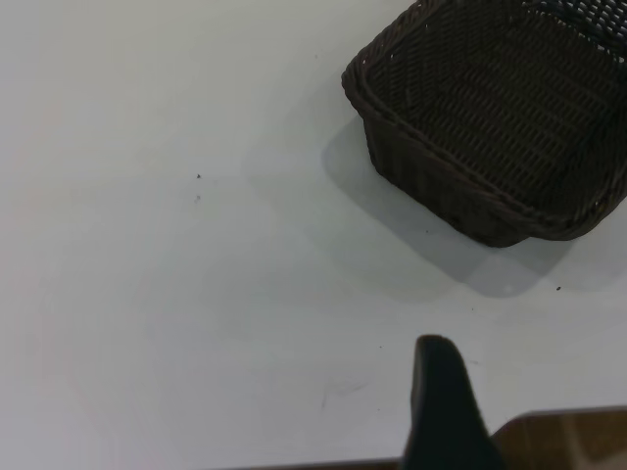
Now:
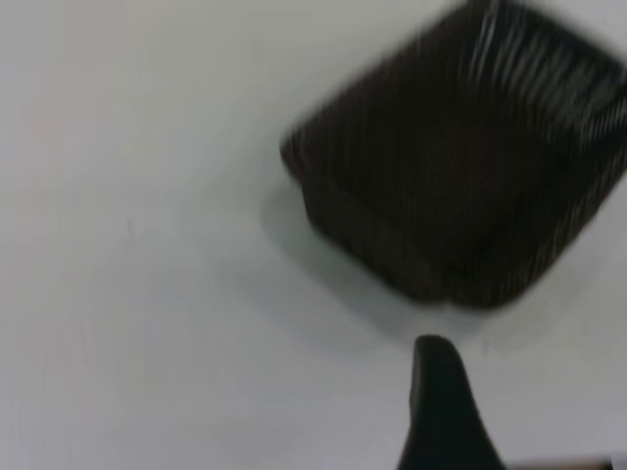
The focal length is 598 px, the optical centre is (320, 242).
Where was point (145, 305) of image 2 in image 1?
[216, 247]
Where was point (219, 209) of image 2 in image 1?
[283, 155]
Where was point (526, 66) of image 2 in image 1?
out of view
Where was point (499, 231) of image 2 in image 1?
[571, 165]
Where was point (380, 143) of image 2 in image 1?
[443, 81]
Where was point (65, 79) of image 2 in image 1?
[130, 38]
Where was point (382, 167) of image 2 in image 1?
[446, 106]
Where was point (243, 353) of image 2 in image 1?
[312, 291]
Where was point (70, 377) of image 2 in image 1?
[149, 315]
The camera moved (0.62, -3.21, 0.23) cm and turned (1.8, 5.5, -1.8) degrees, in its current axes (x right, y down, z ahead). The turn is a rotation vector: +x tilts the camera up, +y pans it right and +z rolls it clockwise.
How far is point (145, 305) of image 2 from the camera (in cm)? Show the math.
Match in image 1: (216, 247)
Lens distortion: small
Without the rotation = (216, 247) rotated by (-1.8, -5.5, 1.8) degrees = (155, 262)
Shift in y = 262 - 305 = -43 px
Pixels from centre = 262 - 242 = 20 px
Depth = (focal length * move down - pixels from centre * move ahead) / shift = (598 * (-3.21) - 20 * 0.23) / (-43) = (-1919.58 - 4.6) / (-43) = -1924.18 / (-43) = 44.7 cm
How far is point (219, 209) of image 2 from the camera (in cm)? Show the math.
Match in image 1: (283, 155)
Lens distortion: small
Without the rotation = (283, 155) rotated by (-1.8, -5.5, 1.8) degrees = (228, 171)
Shift in y = 171 - 209 = -38 px
Pixels from centre = 171 - 242 = -71 px
Depth = (focal length * move down - pixels from centre * move ahead) / shift = (598 * (-3.21) - (-71) * 0.23) / (-38) = (-1919.58 - (-16.33)) / (-38) = -1903.25 / (-38) = 50.1 cm
